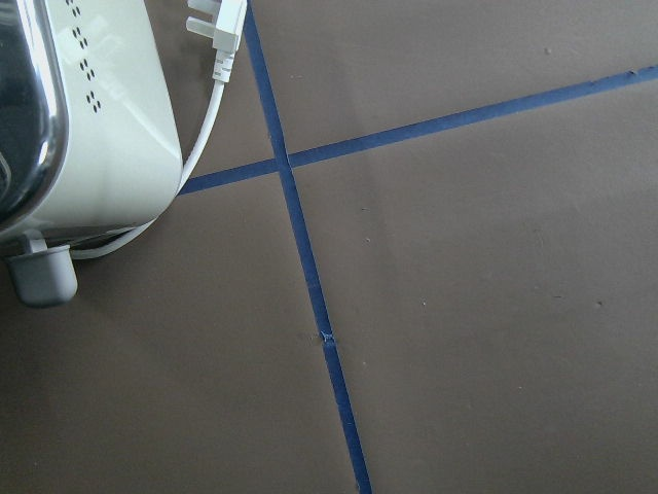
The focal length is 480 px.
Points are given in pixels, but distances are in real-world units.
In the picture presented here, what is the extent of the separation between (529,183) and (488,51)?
99 mm

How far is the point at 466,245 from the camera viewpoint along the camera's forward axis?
0.351 meters

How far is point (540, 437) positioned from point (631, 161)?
21.7 cm

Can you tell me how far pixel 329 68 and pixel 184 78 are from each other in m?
0.102

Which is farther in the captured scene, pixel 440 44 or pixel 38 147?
pixel 440 44

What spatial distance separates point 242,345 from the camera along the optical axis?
35.2cm

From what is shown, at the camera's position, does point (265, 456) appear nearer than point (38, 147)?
No

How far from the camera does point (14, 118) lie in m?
0.168

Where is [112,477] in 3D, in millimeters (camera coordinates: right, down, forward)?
(-162, 170, 356)

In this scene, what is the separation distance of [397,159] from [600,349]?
0.686 feet

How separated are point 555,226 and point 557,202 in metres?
0.018

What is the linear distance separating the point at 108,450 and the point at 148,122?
245 mm

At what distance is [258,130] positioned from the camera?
34.2 centimetres

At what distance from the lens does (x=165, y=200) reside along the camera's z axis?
1.013 feet

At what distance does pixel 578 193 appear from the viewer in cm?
35.0

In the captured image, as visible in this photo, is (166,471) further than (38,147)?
Yes

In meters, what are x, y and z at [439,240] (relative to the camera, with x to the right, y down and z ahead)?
(0.081, -0.007, 0.350)

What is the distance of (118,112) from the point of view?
0.226 metres

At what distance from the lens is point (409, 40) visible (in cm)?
34.0

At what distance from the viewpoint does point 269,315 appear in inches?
13.84

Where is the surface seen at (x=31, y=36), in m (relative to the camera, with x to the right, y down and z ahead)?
(-0.107, -0.076, 0.170)
